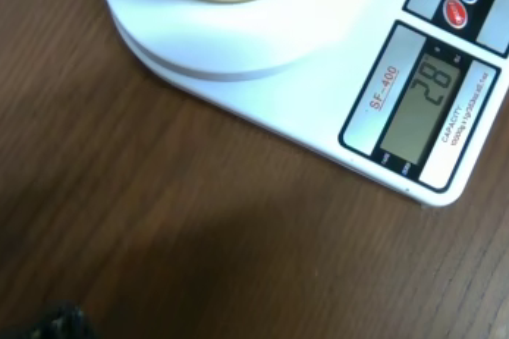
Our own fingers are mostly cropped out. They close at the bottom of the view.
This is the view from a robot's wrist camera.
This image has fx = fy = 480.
<question>Along the gripper's pointing direction, how far is the fingertip plane from the scale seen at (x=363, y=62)? (in millimeters) Number only.</question>
<answer>154</answer>
<question>How much do the fingers need to go left or right to get in line with the scale? (in millimeters) Number only. Positive means right.</question>
<answer>21</answer>
<question>In the camera on the hand, the scale is how much up or down from the gripper center line? (in millimeters) Number only. Use signs: + is down.</question>
<answer>-16</answer>
